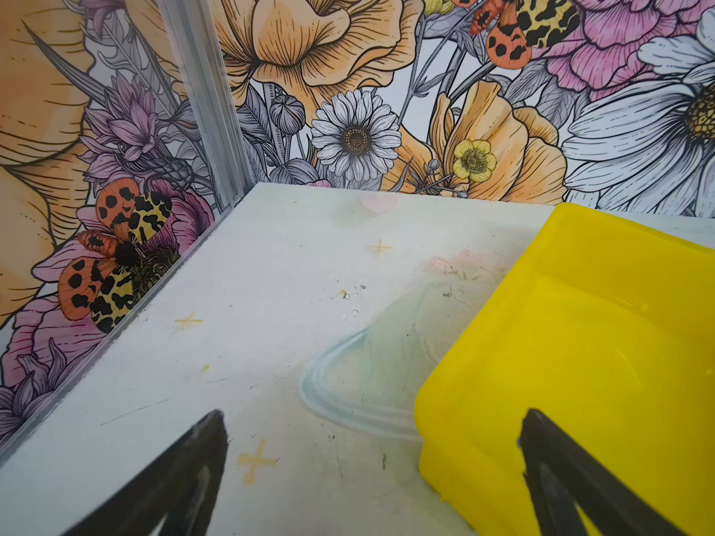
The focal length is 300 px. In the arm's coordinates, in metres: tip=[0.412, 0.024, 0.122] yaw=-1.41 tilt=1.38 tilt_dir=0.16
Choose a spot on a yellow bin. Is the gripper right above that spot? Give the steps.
Yellow bin: pixel (634, 332)
Where the gripper would land: (371, 535)
Error right in the image ≈ 0.226 m
Error up in the image ≈ 0.122 m
Image right, in the arm's axes = (cos(yaw), sin(yaw)) = (cos(-1.41), sin(-1.41)) = (0.160, -0.987)
Image up, in the arm's axes = (-sin(yaw), cos(yaw)) = (0.987, 0.160)
Move = error right × image right + error up × image up = 0.226 × (0.160, -0.987) + 0.122 × (0.987, 0.160) = (0.157, -0.204) m
Target = tip + move = (0.412, 0.024) + (0.157, -0.204) = (0.569, -0.180) m
Distance to move = √(0.157² + (-0.204)²) = 0.257 m
Lined up (within 0.02 m)? 0.257 ≥ 0.02, so no
